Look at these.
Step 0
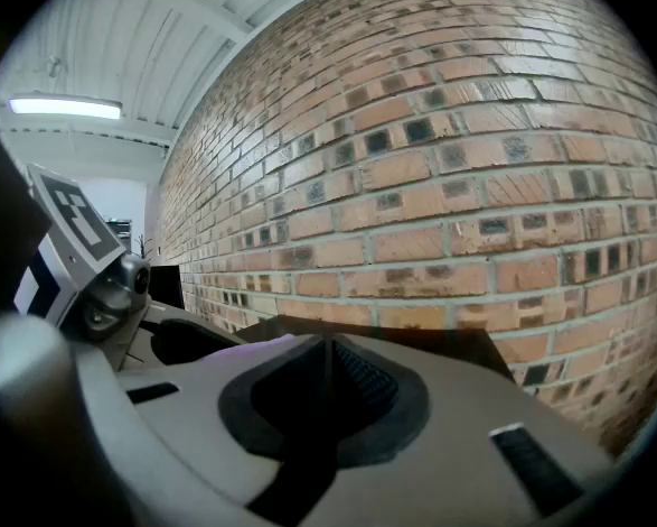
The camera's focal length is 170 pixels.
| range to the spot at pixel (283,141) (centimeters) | 35.4 |
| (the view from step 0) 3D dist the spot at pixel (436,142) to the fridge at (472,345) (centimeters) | 29.2 |
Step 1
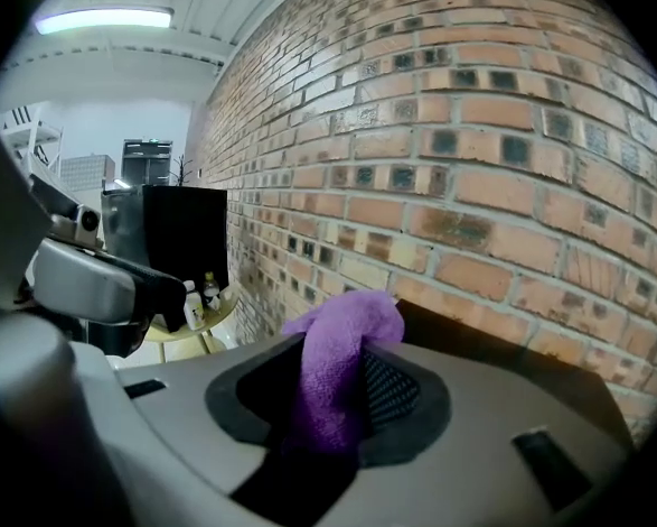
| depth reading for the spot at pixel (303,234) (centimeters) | 43.3 |
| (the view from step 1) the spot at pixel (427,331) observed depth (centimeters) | 20.1 |
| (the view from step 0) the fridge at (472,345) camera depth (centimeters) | 16.2 |
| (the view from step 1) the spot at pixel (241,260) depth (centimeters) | 79.7 |
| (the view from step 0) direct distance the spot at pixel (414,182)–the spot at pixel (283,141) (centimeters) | 33.0 |
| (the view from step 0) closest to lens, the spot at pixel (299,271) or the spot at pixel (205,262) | spot at pixel (299,271) |
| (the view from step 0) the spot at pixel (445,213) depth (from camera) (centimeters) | 21.1 |
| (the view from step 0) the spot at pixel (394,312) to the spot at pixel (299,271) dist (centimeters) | 20.8 |
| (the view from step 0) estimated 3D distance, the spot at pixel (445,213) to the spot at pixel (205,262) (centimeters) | 84.5 |
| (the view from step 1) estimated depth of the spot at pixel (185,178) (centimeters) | 197.0 |
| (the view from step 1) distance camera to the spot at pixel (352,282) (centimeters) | 35.6 |
